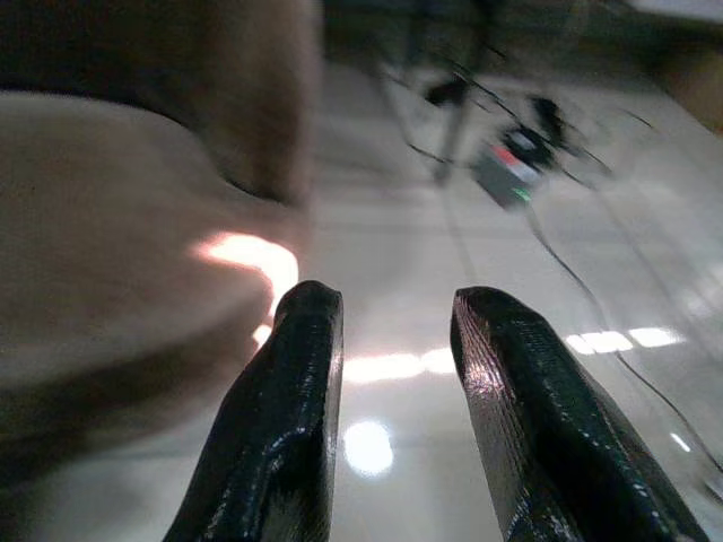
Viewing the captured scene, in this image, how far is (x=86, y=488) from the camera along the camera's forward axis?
0.800m

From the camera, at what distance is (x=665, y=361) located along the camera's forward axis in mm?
976

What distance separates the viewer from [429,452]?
2.650 feet

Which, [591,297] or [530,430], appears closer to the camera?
[530,430]

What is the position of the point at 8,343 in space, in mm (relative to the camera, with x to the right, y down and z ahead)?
(-348, 77, 447)

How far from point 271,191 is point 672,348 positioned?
0.945 meters

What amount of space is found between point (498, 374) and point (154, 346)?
0.505 meters

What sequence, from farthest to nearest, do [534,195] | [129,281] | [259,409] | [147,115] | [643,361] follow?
1. [534,195]
2. [643,361]
3. [147,115]
4. [129,281]
5. [259,409]

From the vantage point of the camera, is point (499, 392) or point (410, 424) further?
point (410, 424)

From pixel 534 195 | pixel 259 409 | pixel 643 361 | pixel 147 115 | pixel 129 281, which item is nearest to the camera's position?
pixel 259 409

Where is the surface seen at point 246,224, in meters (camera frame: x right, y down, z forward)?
(-0.153, -0.055, 0.608)

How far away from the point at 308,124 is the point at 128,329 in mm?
309

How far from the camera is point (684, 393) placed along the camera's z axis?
0.925m

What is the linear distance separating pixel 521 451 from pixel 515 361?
12mm

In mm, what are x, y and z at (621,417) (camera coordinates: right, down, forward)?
(35, 20, 61)

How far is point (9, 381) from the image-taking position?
439 mm

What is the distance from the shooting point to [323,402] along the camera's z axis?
62 mm

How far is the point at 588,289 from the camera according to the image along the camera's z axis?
43.32 inches

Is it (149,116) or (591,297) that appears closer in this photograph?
(149,116)

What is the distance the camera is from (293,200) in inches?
25.36

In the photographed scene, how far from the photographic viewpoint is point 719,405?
3.003 ft

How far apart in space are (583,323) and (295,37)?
864 mm

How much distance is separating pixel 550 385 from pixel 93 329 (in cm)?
52.0
